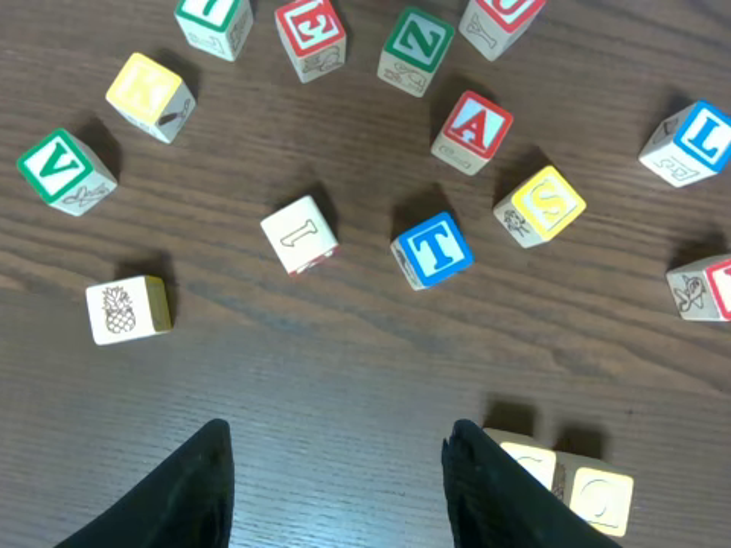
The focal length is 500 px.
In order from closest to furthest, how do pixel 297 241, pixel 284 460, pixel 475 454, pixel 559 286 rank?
1. pixel 475 454
2. pixel 297 241
3. pixel 284 460
4. pixel 559 286

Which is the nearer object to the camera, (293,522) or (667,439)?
(293,522)

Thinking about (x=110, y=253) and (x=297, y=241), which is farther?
(x=110, y=253)

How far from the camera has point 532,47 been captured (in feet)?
0.99

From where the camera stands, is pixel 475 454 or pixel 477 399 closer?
pixel 475 454

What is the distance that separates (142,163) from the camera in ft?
0.91

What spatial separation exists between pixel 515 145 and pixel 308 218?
0.13 meters

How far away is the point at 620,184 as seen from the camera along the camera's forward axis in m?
0.30

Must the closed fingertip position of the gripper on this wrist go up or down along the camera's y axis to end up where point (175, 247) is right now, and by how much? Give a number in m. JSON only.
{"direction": "up", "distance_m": 0.049}

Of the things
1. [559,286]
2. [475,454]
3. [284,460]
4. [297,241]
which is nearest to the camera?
[475,454]

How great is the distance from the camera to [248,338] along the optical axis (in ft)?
0.90

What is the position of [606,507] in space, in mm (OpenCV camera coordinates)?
(120, 117, 253)

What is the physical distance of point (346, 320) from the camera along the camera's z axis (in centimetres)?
27.9

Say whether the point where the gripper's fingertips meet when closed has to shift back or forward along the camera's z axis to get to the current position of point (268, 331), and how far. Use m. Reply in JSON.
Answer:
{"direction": "forward", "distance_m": 0.180}

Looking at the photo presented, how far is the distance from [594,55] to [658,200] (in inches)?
3.73

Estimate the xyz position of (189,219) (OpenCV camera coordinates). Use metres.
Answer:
(-0.100, -0.031, 0.276)

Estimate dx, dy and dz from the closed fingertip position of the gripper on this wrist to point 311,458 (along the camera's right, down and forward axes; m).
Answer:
(-0.023, 0.068, 0.177)

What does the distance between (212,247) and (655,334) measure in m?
0.26

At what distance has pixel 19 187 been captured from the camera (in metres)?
0.27

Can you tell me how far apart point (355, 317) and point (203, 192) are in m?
0.11

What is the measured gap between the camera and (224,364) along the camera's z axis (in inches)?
10.69

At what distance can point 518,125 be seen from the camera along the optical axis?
0.975 ft

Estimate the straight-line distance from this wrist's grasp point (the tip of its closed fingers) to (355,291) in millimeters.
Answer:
188

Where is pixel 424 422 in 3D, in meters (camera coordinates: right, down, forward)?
(0.032, 0.083, 0.279)

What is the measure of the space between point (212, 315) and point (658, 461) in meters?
0.27

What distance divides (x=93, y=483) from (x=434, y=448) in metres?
0.19

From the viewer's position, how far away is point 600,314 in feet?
0.96
